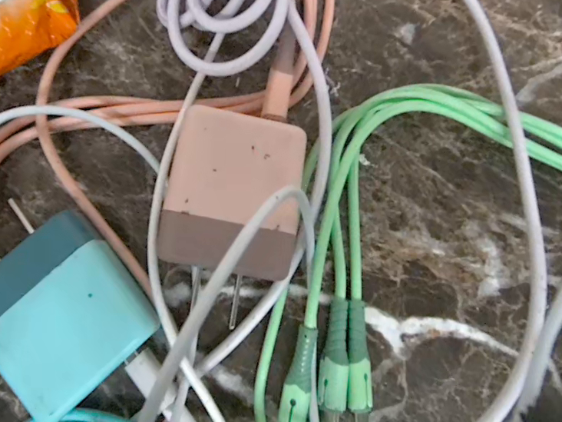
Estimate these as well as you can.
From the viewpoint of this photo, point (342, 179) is 0.182 metres away.
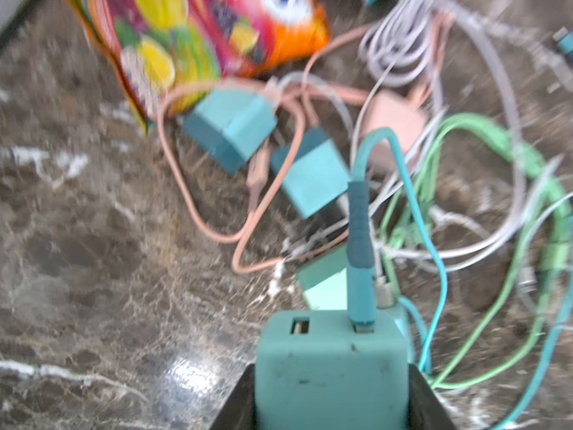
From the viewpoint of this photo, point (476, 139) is 0.214 metres away.
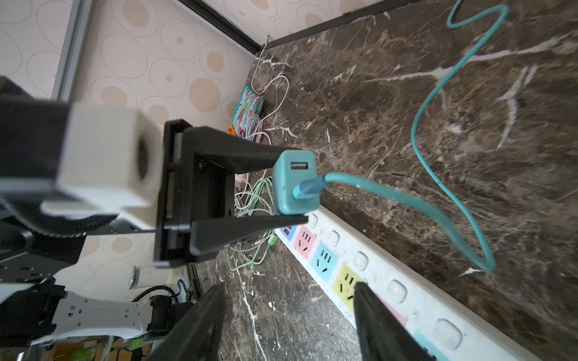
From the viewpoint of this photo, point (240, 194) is 0.541 metres away.
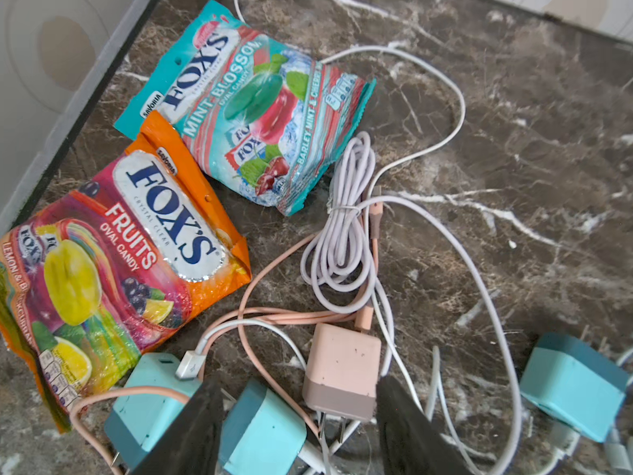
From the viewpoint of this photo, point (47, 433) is 0.164 metres away.
